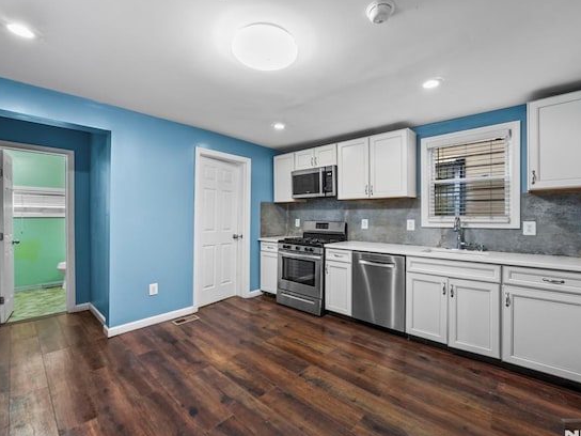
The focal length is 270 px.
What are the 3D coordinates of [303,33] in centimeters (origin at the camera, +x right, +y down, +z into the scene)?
(8, -112, 169)

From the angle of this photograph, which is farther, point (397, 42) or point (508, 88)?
point (508, 88)

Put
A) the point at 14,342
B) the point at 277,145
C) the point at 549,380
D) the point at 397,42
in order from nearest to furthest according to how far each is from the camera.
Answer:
the point at 397,42 → the point at 549,380 → the point at 14,342 → the point at 277,145

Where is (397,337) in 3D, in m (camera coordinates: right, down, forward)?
(1.13, 1.26, 2.88)

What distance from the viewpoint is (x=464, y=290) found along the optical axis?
8.13 ft

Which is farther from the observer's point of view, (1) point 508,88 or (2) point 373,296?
(2) point 373,296

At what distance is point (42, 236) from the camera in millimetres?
4726

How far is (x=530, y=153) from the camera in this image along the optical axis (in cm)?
242

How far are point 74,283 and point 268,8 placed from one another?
3936 mm

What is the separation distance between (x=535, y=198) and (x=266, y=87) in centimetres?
272

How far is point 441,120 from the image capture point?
3149 mm

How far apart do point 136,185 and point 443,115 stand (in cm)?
346

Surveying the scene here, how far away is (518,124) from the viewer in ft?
8.89

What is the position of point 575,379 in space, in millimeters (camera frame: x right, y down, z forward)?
(2064, 1175, 1989)

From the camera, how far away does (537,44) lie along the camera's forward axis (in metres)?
1.79

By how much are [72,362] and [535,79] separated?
4508 millimetres

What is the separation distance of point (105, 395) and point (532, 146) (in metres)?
3.92

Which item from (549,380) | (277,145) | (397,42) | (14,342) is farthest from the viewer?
(277,145)

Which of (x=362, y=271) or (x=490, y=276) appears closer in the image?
(x=490, y=276)

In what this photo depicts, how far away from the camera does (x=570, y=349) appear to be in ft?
6.60

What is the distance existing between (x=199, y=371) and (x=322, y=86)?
8.53ft

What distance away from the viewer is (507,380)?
6.99ft

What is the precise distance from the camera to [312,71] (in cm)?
212
